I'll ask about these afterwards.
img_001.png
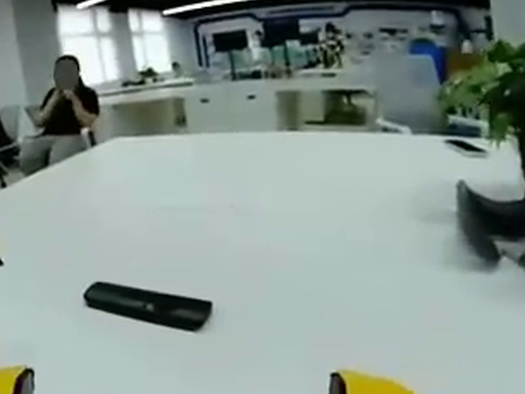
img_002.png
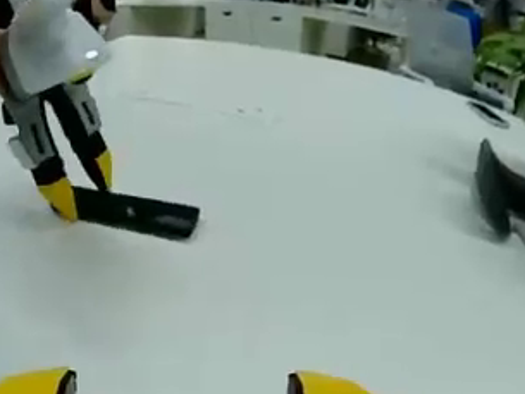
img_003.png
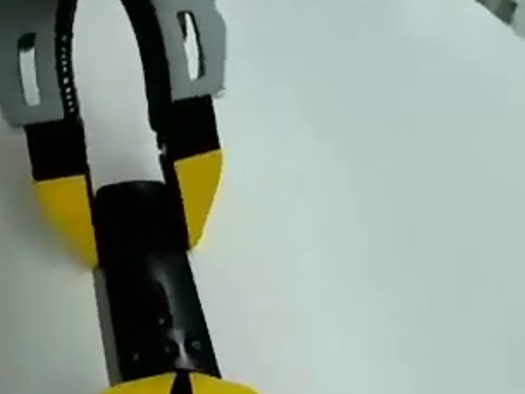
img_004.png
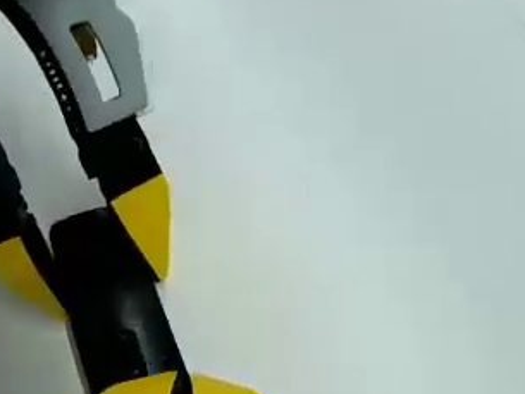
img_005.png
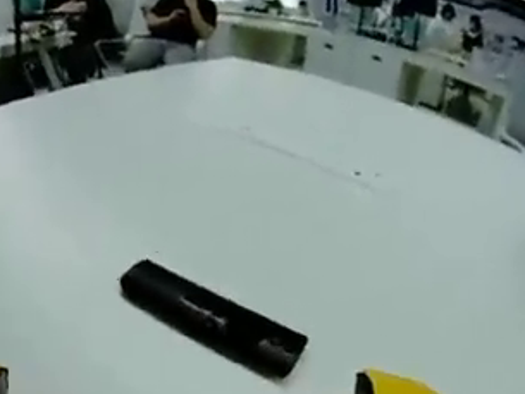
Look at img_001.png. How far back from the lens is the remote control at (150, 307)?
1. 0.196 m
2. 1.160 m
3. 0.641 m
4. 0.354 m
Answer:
4
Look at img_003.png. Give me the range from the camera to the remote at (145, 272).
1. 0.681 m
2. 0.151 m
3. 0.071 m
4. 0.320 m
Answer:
2
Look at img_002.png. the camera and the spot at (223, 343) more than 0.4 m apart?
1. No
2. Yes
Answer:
1
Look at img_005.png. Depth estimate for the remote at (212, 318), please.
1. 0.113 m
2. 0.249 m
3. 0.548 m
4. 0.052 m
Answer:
2
